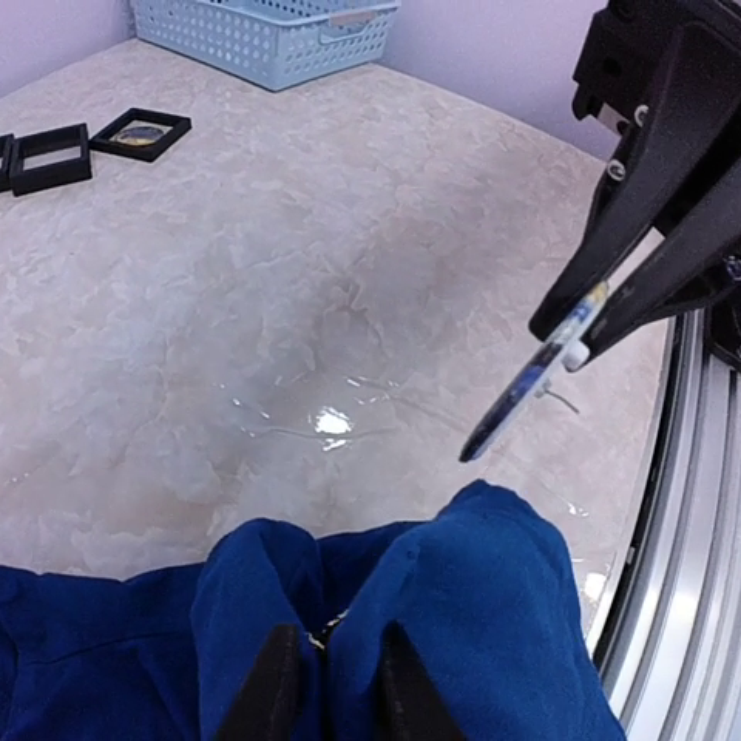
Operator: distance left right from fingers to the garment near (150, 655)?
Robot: Left by 7.3 cm.
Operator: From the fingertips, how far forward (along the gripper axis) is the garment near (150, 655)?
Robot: ~6.3 cm.
